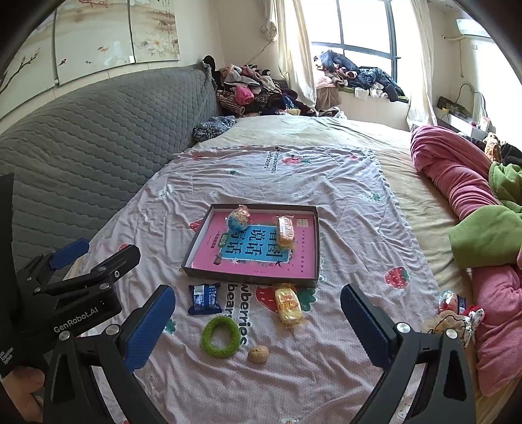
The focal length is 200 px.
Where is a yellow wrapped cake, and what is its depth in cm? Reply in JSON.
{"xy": [287, 305], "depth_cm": 34.5}
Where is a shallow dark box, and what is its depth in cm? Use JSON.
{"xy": [196, 243], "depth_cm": 50.1}
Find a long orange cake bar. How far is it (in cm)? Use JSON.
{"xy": [286, 231], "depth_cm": 48.0}
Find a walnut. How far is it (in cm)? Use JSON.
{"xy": [258, 354], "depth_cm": 27.9}
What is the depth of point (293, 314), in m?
0.33
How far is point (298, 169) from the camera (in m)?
0.72
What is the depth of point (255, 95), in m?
1.58
